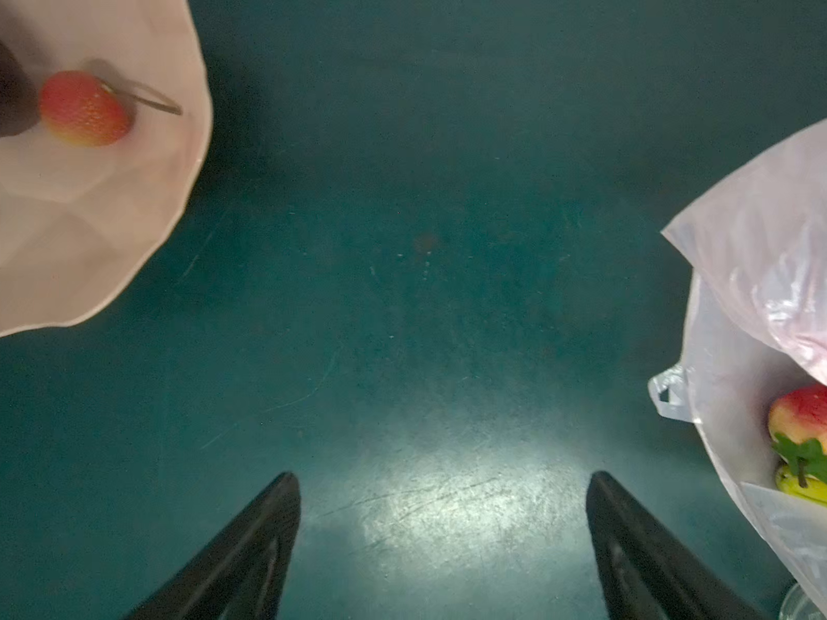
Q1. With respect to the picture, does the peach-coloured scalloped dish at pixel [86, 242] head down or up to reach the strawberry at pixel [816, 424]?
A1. down

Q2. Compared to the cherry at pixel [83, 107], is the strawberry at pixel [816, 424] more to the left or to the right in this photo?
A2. right

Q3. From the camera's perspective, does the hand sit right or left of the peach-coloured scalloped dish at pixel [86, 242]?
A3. right

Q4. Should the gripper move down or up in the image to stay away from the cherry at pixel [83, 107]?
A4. down

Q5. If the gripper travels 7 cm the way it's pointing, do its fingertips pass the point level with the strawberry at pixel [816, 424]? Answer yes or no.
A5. no

